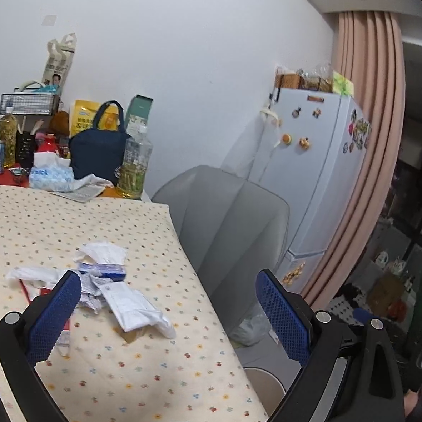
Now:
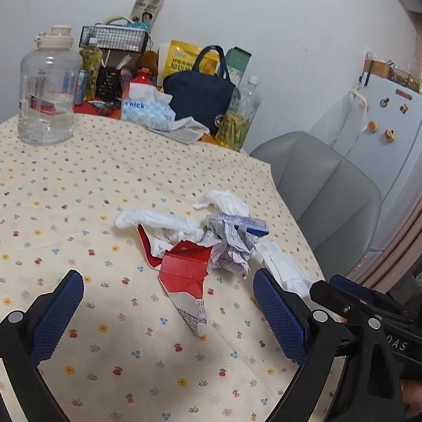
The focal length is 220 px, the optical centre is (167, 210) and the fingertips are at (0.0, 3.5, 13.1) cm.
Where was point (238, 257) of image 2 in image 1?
[85, 298]
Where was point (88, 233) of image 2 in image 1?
out of view
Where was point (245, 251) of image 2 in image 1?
[89, 292]
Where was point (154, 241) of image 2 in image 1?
[33, 290]
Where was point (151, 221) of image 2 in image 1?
[26, 276]
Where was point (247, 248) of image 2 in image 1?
[94, 290]
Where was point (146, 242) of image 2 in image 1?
[25, 291]
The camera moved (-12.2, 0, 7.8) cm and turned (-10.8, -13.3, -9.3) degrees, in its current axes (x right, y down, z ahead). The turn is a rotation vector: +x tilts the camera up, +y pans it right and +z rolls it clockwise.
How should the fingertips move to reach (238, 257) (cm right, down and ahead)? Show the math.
Same point in image 1: (85, 298)
Lens distortion: too large to triangulate
Depth by eye ≈ 19.5 cm
Right of the camera ≈ 6.7 cm
Down from the camera ≈ 4.4 cm
From the fingertips = (right, down, depth) − fingertips = (6.7, 4.4, 19.5) − (0.0, 3.5, 13.1) = (6.7, 0.9, 6.4) cm
Would closing now pinch that exact spot? no
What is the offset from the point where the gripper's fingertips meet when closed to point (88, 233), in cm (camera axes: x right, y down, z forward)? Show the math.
Same point in image 1: out of view, so can't triangulate
Depth by eye ≈ 23.0 cm
Right of the camera ≈ -8.6 cm
Down from the camera ≈ 2.5 cm
From the fingertips = (right, down, depth) − fingertips = (-8.6, 2.5, 23.0) − (0.0, 3.5, 13.1) = (-8.6, -1.0, 9.9) cm
Would closing now pinch that exact spot? no
